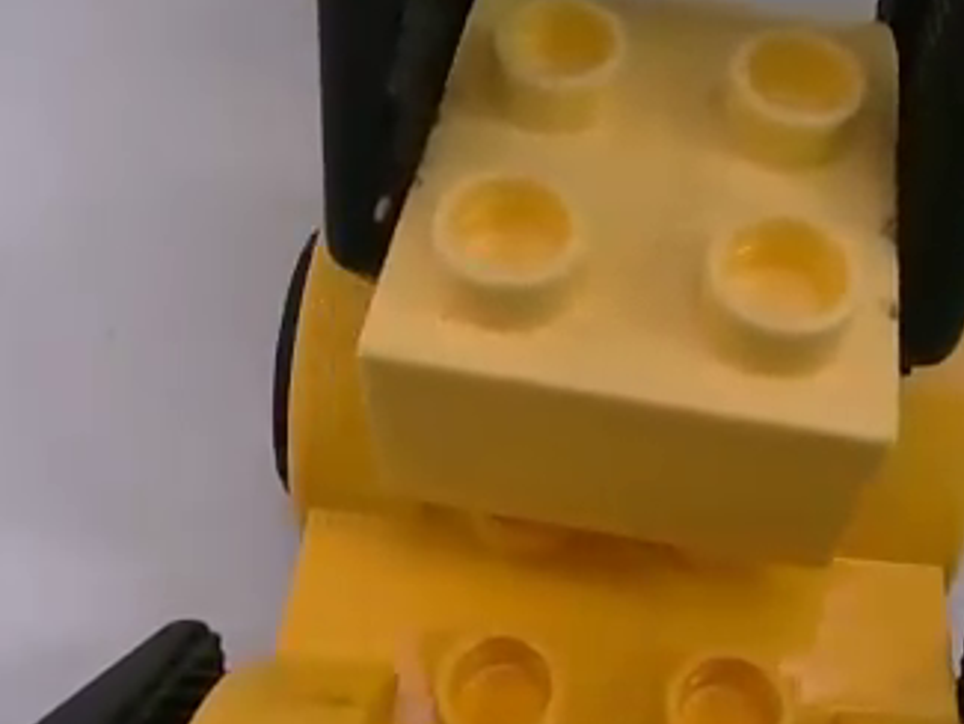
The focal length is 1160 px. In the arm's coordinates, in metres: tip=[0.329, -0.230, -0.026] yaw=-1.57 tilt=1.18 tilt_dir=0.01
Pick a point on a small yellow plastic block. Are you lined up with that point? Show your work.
Small yellow plastic block: at (630, 333)
Going straight down, the gripper lands at: (592, 678)
Gap right in the picture ≈ 0.004 m
Gap up in the picture ≈ 0.007 m
Picture right, in the arm's axes = (cos(yaw), sin(yaw)) = (cos(-1.57), sin(-1.57)) = (0.001, -1.000)
Picture up, in the arm's axes = (-sin(yaw), cos(yaw)) = (1.000, 0.001)
Move = gap right × picture right + gap up × picture up = 0.004 × (0.001, -1.000) + 0.007 × (1.000, 0.001) = (0.007, -0.004) m
Goal = tip + move = (0.329, -0.230) + (0.007, -0.004) = (0.336, -0.234) m
Distance to move = √(0.007² + (-0.004)²) = 0.008 m
Lined up (within 0.02 m)? 0.008 < 0.02, so yes
